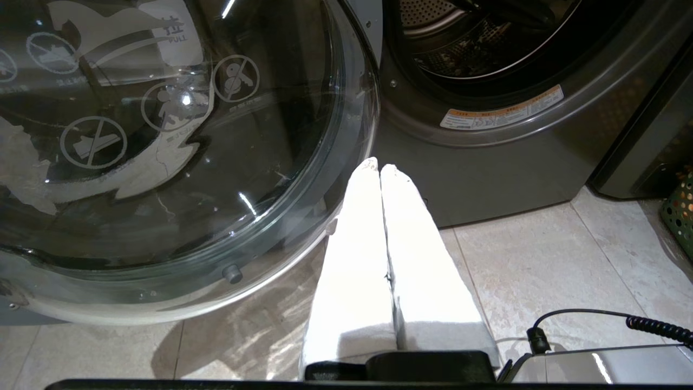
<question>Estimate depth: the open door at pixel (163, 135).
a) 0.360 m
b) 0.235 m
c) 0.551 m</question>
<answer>a) 0.360 m</answer>
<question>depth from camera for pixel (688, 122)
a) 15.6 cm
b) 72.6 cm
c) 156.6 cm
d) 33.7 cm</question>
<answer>b) 72.6 cm</answer>
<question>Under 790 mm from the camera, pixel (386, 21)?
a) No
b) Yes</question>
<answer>b) Yes</answer>
